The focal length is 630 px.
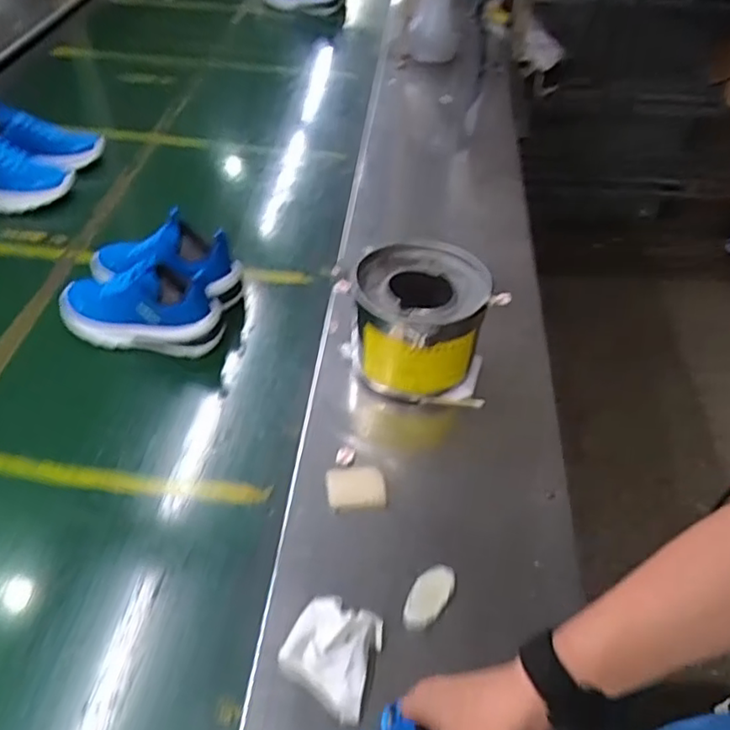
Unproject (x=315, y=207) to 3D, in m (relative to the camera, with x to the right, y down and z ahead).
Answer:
(-0.079, -0.253, 1.015)

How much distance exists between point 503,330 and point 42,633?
552 millimetres

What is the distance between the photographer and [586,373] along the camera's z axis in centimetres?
182.6

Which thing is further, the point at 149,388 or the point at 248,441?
the point at 149,388

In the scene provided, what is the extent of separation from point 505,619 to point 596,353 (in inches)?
56.97

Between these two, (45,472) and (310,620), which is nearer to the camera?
(310,620)

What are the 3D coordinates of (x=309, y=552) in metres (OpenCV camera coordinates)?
(-0.048, 0.164, 0.555)

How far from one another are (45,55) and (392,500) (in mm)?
1333

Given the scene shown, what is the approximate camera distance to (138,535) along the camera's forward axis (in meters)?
0.588

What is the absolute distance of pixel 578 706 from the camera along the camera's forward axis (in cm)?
38.1

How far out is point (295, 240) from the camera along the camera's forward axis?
109.8 centimetres

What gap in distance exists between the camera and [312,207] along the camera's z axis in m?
1.019

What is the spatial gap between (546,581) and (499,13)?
4.479 feet

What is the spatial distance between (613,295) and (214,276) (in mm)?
1474

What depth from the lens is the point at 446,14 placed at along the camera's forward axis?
1.254 m

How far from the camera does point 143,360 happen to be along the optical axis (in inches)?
31.11

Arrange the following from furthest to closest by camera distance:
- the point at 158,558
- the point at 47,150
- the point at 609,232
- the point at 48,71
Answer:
the point at 609,232 > the point at 48,71 > the point at 47,150 > the point at 158,558

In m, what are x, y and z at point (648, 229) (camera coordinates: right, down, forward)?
(0.846, -0.405, 1.883)

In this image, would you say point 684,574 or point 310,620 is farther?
point 310,620

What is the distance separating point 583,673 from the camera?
1.232ft

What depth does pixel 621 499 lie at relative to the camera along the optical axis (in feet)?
4.853

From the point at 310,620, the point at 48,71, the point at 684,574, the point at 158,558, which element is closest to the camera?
the point at 684,574

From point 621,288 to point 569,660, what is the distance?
170.7 cm
